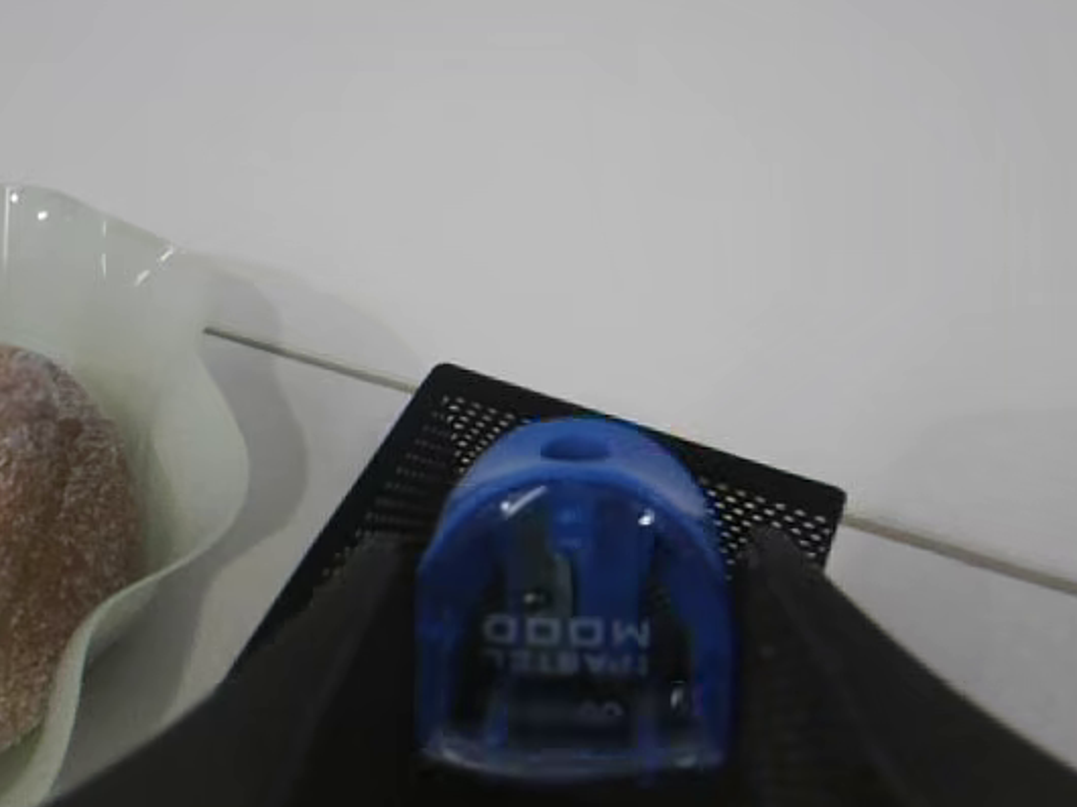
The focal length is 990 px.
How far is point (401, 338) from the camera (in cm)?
32.3
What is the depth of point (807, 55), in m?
0.414
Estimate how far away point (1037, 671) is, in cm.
24.1
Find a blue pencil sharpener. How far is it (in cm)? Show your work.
Location: (574, 604)
Edge pixels: (576, 419), (576, 781)
Size in the image = 781 - 419 = 362 px
Actual size ≈ 3.9 cm
Depth = focal length * actual size / size in the image = 990 * 3.9 / 362 = 10.7 cm
